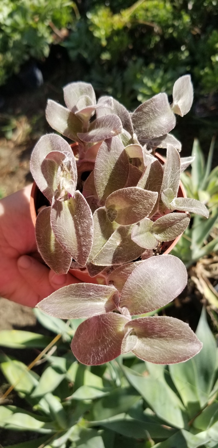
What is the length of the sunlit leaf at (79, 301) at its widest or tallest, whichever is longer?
4.4 cm.
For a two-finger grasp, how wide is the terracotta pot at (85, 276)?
10.9 cm.
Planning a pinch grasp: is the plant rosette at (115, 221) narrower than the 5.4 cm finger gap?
Nope.
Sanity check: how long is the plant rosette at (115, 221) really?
16.3 cm.
